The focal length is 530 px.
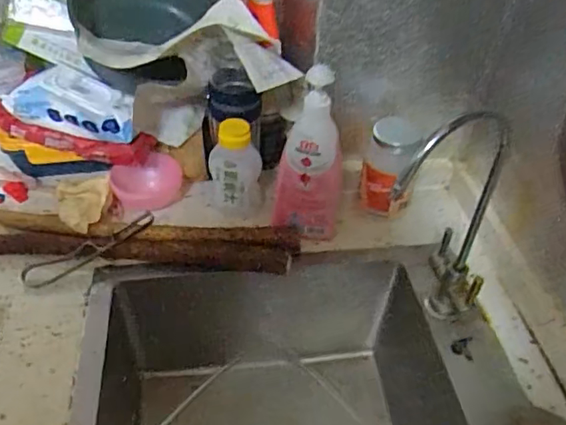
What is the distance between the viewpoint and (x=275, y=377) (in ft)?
2.455

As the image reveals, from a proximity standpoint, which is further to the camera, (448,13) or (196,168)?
(196,168)

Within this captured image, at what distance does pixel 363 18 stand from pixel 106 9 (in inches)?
14.86

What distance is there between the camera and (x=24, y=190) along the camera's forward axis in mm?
751

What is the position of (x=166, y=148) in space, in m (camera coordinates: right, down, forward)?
(-0.165, -0.090, 0.752)

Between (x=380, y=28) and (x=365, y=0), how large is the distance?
0.042m

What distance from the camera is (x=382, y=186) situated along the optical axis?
2.241ft

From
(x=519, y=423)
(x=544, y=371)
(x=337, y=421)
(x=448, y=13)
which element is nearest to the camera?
(x=519, y=423)

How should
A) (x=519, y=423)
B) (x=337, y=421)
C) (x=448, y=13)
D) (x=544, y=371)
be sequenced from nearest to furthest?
(x=519, y=423) < (x=544, y=371) < (x=448, y=13) < (x=337, y=421)

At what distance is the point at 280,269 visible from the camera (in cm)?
64.2

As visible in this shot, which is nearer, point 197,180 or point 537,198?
point 537,198

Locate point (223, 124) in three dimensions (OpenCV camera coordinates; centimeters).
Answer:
(-7.3, -10.8, 65.7)

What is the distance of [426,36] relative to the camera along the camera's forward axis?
65.3 cm

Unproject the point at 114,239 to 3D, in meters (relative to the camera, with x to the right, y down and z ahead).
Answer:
(-0.202, 0.032, 0.638)

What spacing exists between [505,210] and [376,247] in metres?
0.163

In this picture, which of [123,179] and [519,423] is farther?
[123,179]

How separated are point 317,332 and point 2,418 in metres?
0.401

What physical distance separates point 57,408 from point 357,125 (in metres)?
0.488

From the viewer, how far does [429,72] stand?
2.235ft

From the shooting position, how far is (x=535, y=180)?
2.025 feet

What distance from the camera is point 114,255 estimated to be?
645 millimetres

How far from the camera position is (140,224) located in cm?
66.5

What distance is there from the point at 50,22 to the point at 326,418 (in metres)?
0.665
